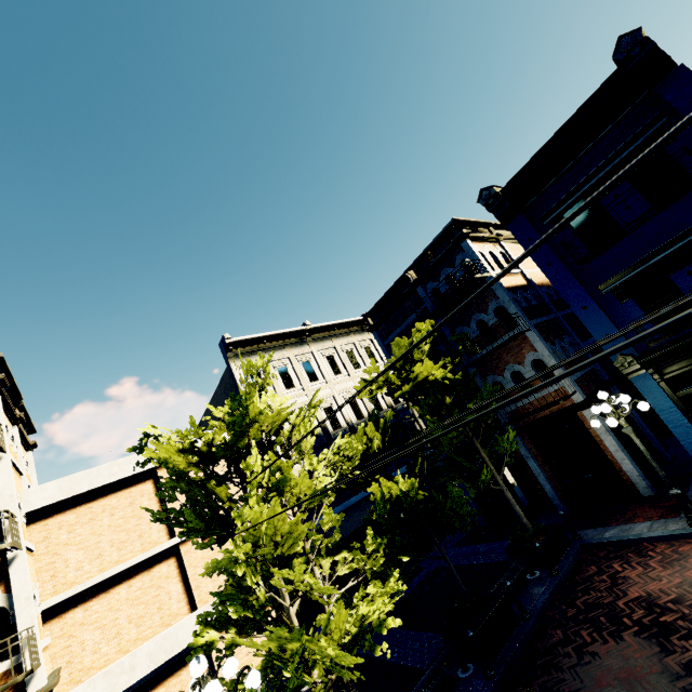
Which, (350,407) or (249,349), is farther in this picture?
(350,407)

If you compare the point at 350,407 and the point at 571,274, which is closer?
the point at 571,274

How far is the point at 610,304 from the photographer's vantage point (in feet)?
36.4

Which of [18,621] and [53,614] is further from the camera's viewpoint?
[53,614]

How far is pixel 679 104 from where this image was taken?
29.7ft

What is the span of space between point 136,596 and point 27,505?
4.42 metres

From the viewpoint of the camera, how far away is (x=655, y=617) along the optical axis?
6824 mm

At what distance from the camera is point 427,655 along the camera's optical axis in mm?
9047

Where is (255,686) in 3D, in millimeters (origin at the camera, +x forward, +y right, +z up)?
(5195, -1356, -5106)

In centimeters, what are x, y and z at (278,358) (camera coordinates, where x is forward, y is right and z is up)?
(1942, -379, -70)

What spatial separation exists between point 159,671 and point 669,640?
13.0 metres

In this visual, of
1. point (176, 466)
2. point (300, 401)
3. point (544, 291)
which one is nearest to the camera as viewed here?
point (176, 466)

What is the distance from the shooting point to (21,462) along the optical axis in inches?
458

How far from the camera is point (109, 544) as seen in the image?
11.4 meters

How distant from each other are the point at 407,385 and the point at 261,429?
5538 millimetres

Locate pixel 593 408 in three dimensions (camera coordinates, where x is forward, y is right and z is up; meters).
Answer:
(9.88, 7.05, -1.77)

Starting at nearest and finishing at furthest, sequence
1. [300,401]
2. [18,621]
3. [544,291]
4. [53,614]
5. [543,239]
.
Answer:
[543,239], [18,621], [53,614], [544,291], [300,401]

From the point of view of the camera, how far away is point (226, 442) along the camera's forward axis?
789 cm

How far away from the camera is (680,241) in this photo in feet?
31.3

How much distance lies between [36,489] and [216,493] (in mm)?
8775

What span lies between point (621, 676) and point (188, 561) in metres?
12.0

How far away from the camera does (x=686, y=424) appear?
32.8 feet

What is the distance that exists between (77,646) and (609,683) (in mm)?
13167
